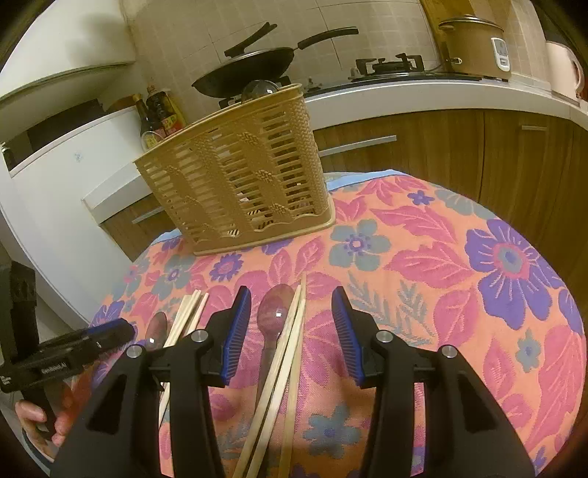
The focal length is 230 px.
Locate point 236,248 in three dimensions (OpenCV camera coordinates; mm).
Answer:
(-65, 10, 256)

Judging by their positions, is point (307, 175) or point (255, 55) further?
point (255, 55)

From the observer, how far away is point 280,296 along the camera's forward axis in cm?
19.0

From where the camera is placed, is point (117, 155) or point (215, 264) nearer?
point (215, 264)

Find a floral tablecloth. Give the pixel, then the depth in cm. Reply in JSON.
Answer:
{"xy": [441, 257], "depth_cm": 16.3}

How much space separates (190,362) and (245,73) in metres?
0.597

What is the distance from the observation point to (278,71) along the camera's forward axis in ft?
1.606

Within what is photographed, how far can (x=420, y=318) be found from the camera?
134 millimetres

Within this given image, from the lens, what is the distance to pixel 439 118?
307mm

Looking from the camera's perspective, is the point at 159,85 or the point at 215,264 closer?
the point at 215,264

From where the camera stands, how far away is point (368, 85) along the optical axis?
328mm

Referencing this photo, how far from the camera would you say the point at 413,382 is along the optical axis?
0.053m

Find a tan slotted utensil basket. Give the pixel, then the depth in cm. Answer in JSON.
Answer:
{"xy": [243, 173], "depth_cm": 19.7}

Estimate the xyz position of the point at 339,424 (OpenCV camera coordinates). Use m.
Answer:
(0.028, 0.112, 0.101)

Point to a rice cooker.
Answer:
[474, 44]

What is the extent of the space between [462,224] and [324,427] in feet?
0.696

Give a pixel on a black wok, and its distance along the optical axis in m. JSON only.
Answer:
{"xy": [250, 70], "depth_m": 0.438}

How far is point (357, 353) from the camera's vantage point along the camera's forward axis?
0.238 feet

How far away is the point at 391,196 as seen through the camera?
242 millimetres

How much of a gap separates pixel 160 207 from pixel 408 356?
1.742 feet

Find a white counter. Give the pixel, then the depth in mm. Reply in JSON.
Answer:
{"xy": [404, 92], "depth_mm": 278}

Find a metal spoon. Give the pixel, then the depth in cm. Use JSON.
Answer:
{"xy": [156, 331], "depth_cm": 18.5}

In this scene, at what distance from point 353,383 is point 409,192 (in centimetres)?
21.3
